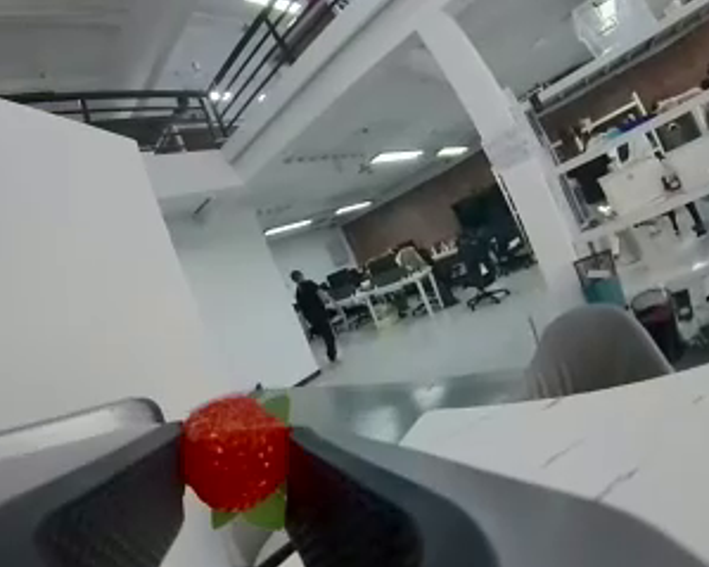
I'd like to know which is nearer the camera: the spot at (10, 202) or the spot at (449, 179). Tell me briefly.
That would be the spot at (10, 202).

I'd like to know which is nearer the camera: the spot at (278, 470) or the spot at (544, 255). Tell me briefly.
That would be the spot at (278, 470).

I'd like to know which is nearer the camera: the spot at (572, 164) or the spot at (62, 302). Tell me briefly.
That would be the spot at (62, 302).

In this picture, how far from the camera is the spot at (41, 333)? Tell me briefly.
Its depth is about 28.5 inches.

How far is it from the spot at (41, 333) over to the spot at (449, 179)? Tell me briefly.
~240.3 inches

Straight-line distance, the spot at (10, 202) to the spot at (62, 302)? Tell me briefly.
About 14.6 inches apart.

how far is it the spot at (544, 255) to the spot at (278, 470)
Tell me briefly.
About 94.3 inches.

